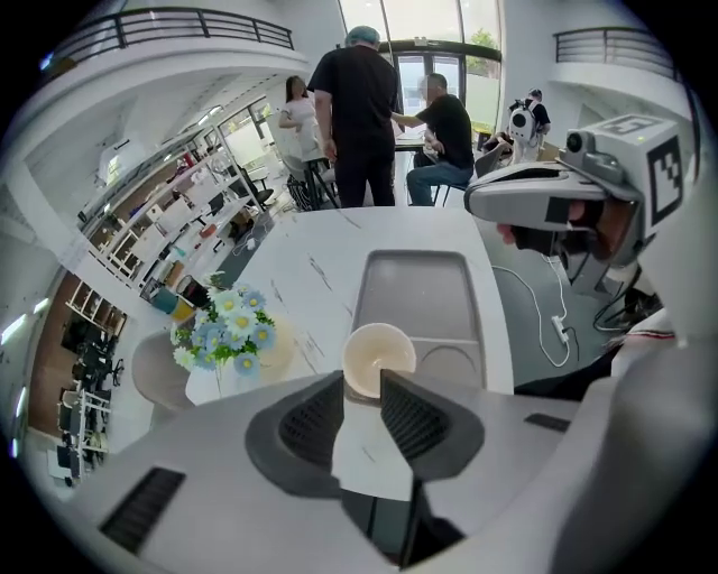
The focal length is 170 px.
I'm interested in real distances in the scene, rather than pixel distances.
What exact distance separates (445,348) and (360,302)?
6.89 inches

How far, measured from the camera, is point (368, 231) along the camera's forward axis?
477 millimetres

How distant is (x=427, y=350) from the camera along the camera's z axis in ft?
0.853

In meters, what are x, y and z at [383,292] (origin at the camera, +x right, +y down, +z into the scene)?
(0.046, 0.008, 0.339)

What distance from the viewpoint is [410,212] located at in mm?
501

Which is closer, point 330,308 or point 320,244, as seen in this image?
point 330,308

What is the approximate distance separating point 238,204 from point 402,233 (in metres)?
2.732

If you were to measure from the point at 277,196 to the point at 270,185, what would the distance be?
1299mm

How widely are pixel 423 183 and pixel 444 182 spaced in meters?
0.171

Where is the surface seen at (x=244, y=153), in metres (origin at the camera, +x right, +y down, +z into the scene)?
(-3.915, -4.562, 4.104)

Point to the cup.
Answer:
(379, 359)

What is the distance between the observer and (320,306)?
358 millimetres

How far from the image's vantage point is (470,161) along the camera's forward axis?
3.203 feet

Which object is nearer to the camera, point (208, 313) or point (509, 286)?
point (208, 313)

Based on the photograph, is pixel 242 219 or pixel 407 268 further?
pixel 242 219

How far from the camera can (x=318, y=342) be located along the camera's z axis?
313 mm

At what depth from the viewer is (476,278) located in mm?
326

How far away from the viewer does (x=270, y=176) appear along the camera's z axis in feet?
14.358
